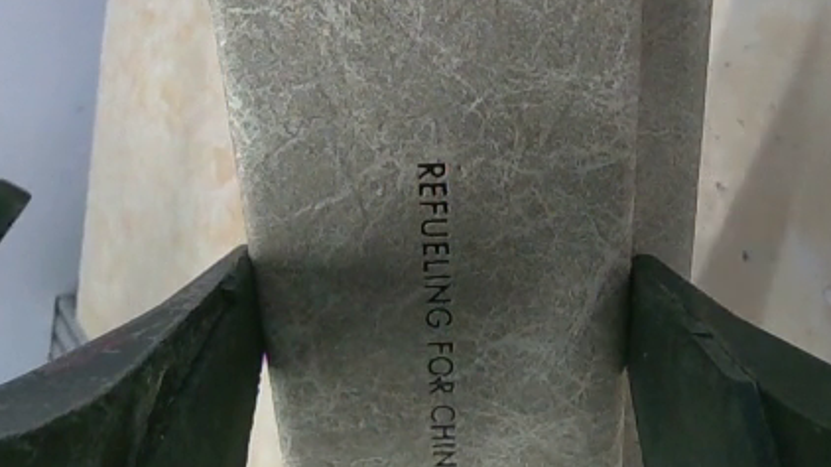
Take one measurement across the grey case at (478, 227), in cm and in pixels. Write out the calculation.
Real size ~ 6.3 cm
Endpoints: (249, 227), (633, 227)
Size in the image = 633 - 249 = 384 px
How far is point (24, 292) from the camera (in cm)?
80.9
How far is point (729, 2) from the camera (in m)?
0.23
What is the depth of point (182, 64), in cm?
57.8
